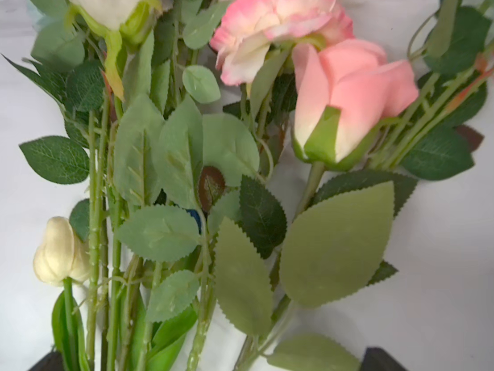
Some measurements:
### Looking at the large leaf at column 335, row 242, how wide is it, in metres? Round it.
0.06 metres

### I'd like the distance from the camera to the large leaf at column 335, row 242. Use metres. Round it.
0.15 metres

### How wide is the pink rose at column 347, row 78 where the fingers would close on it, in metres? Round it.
0.06 metres

